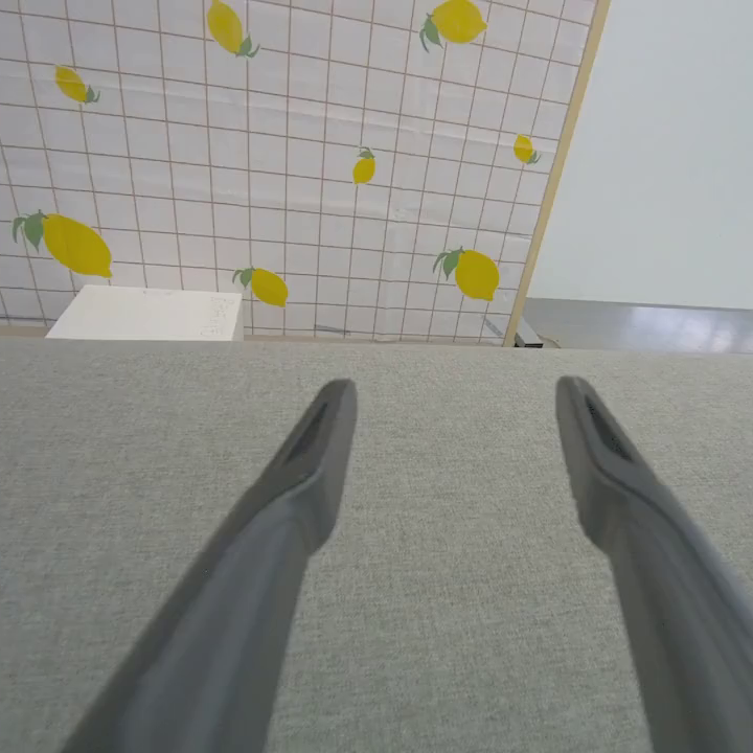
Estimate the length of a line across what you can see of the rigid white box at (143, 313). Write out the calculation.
Real span ≈ 23.3 cm
Endpoints: (64, 311), (240, 317)
Apparent span = √((240 − 64)² + (317 − 311)²) = 176 px
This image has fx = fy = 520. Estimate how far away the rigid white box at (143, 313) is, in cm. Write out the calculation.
Depth = focal length × real span / apparent span = 520 × 23.3 / 176 = 68.8 cm
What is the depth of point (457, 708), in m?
0.159
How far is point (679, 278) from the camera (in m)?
1.217
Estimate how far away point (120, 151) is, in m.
0.665
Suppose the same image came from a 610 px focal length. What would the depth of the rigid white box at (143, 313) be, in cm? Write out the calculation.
Depth = focal length × real span / apparent span = 610 × 23.3 / 176 = 80.8 cm
